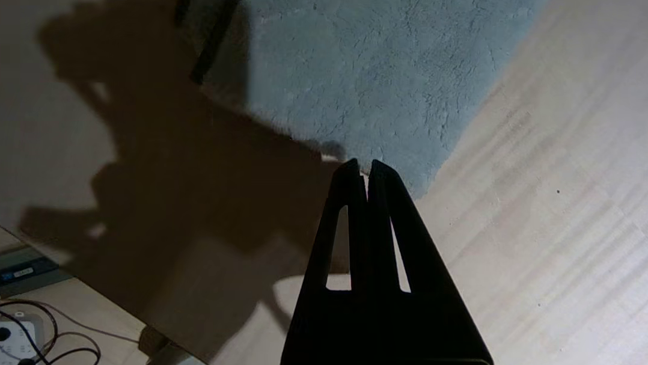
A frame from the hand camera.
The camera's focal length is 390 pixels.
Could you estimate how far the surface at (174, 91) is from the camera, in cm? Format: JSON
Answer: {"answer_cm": 16.9}
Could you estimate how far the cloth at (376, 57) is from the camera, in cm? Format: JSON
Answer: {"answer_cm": 14.9}
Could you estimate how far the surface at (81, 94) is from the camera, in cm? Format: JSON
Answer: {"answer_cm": 16.5}
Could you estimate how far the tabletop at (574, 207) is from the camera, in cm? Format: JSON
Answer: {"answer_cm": 20.4}
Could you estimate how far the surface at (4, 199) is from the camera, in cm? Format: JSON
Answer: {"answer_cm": 16.8}
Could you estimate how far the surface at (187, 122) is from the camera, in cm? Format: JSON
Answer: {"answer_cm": 17.2}
